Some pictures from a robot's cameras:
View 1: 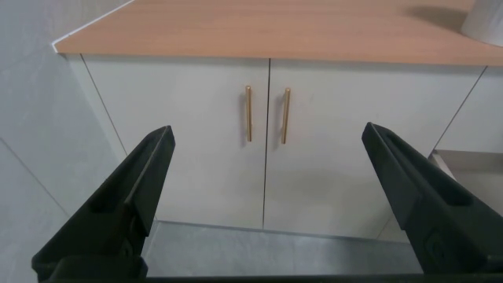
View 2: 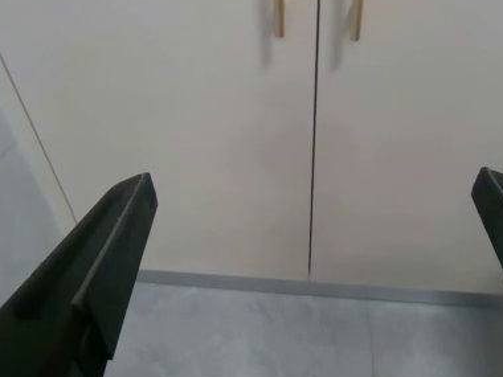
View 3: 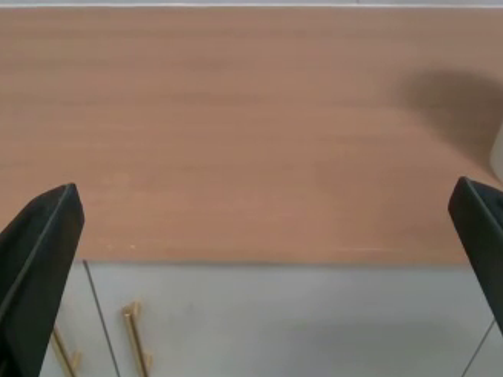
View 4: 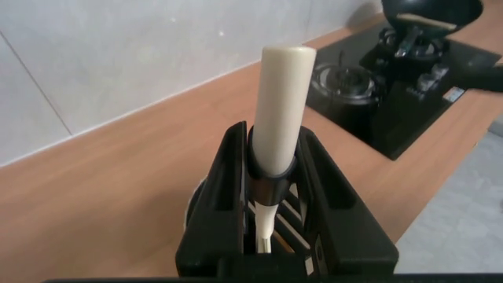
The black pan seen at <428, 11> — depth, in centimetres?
84.7 cm
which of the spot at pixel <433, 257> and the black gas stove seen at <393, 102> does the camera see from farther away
the spot at pixel <433, 257>
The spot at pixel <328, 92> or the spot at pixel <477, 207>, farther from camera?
the spot at pixel <477, 207>
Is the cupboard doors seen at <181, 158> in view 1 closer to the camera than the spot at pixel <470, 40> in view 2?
no
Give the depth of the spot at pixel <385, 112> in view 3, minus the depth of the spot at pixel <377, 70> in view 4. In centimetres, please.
-15.3 cm
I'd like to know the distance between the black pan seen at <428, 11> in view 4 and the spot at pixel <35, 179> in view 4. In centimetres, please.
117.3 cm
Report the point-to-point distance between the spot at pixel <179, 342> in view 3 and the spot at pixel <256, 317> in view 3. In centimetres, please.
9.2 cm
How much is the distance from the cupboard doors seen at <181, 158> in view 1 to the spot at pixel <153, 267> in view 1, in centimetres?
54.9 cm
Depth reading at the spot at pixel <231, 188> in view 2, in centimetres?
67.2 cm
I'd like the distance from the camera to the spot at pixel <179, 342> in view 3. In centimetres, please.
51.4 cm
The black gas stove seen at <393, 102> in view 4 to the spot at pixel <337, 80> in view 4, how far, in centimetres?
15.2 cm
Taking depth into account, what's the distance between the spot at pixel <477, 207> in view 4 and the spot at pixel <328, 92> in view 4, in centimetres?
126.2 cm
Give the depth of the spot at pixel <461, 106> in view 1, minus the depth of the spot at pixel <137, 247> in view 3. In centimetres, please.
13.2 cm
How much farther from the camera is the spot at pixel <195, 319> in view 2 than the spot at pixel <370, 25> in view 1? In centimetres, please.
29.3 cm
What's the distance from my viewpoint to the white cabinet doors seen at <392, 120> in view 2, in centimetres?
55.1 cm
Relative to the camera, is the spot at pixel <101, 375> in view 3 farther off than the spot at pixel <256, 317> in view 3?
yes
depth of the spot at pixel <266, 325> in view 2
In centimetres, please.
87.9 cm
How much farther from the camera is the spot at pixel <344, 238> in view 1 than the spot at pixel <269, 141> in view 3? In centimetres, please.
52.7 cm
